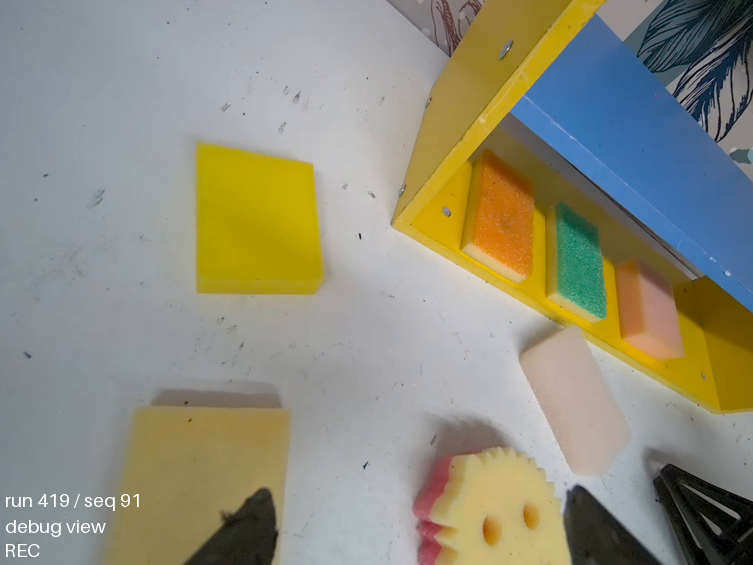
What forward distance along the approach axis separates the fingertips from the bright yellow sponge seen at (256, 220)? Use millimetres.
153 millimeters
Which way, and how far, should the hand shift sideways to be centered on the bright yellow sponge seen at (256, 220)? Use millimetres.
Left by 97 millimeters
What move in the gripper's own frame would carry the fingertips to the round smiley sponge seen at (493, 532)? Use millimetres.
Right by 49 millimeters, down by 129 millimeters and forward by 73 millimeters
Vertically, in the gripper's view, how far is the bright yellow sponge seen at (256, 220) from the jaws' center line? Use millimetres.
Up by 34 millimeters
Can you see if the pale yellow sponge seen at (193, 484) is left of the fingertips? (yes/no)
Yes
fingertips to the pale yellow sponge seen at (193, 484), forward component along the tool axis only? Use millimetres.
49 millimeters
